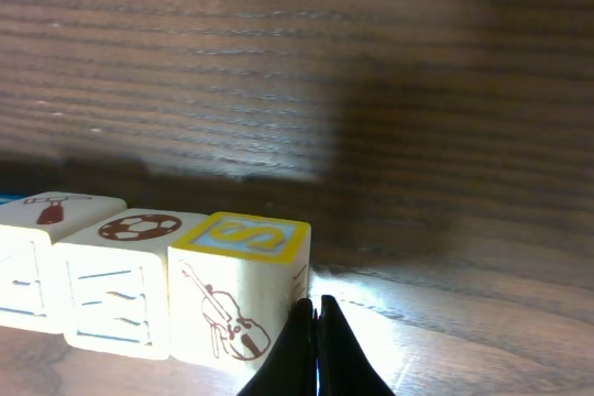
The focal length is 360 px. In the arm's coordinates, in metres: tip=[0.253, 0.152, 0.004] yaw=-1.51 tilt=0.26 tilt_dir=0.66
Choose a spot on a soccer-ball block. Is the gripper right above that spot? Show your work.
Soccer-ball block: at (116, 287)
Where the gripper would land: (318, 296)
Gap right in the image ≈ -0.046 m
Gap up in the image ≈ 0.014 m
Image right, in the arm's axes = (cos(yaw), sin(yaw)) = (cos(-1.51), sin(-1.51)) = (0.061, -0.998)
Image up, in the arm's axes = (-sin(yaw), cos(yaw)) = (0.998, 0.061)
Move = gap right × image right + gap up × image up = -0.046 × (0.061, -0.998) + 0.014 × (0.998, 0.061) = (0.011, 0.047) m
New position = tip + move = (0.253, 0.152) + (0.011, 0.047) = (0.264, 0.199) m
Distance to move = √(0.011² + 0.047²) = 0.048 m
Lined up (within 0.02 m)? 0.048 ≥ 0.02, so no
